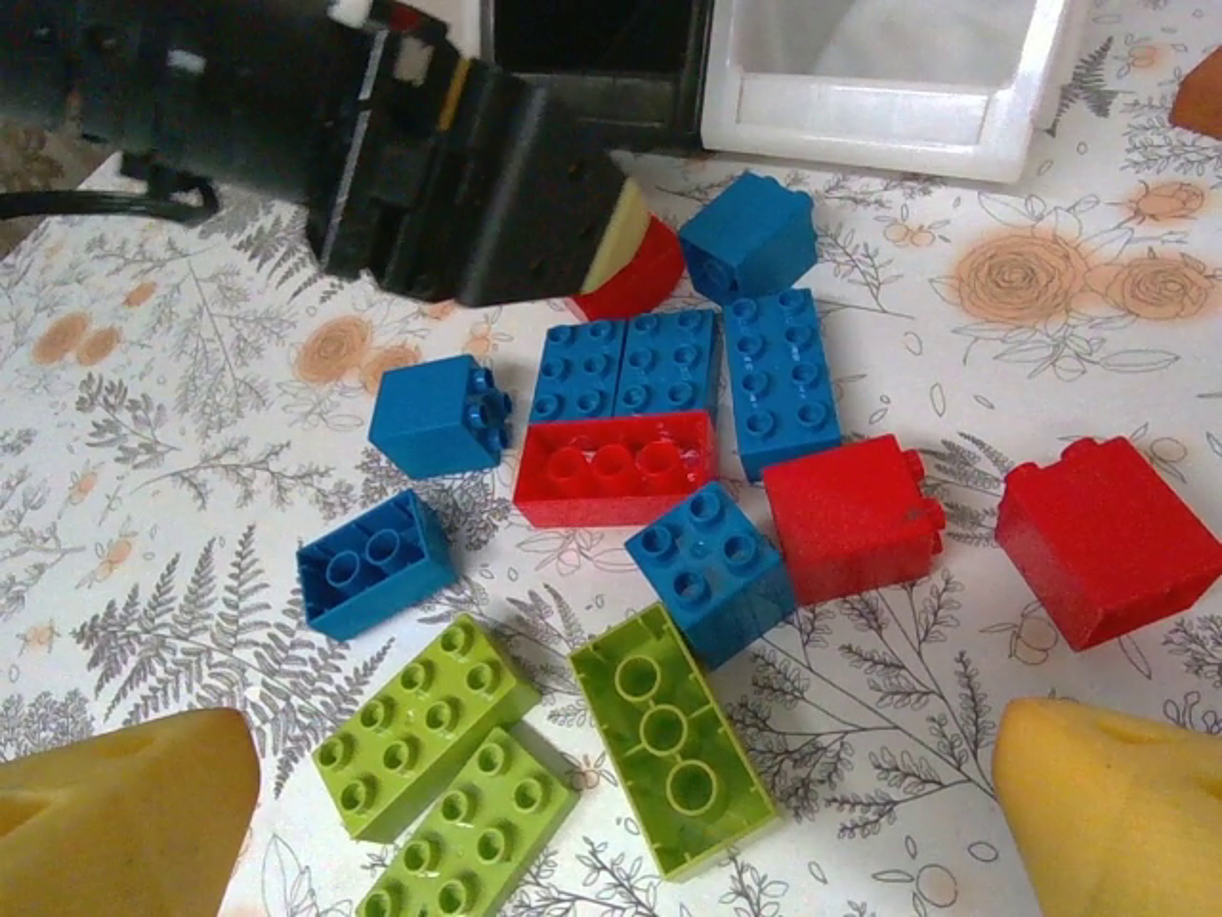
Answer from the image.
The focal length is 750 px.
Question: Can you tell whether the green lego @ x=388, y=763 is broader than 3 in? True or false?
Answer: false

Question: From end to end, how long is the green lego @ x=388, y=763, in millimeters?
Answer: 63 mm.

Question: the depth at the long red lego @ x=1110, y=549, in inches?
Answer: The depth is 6.9 in.

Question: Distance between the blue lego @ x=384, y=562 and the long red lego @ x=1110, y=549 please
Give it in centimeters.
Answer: It comes to 21.0 cm.

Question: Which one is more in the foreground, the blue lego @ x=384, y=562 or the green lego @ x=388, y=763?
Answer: the green lego

